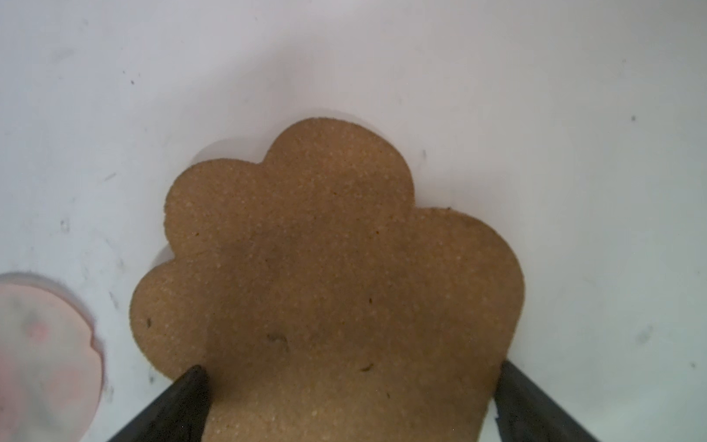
Seen from the camera, the spot at 655,71 lies at a depth of 9.2 cm.
The z-distance from the camera to the spot at 475,312 is 8.8 cm.
Measured from the camera, the spot at 177,294 is 9.4 cm away.
Measured from the camera, the spot at 587,292 is 9.4 cm away.
The spot at 69,87 sits 10.2 cm from the camera.
The spot at 425,122 is at a depth of 9.5 cm.
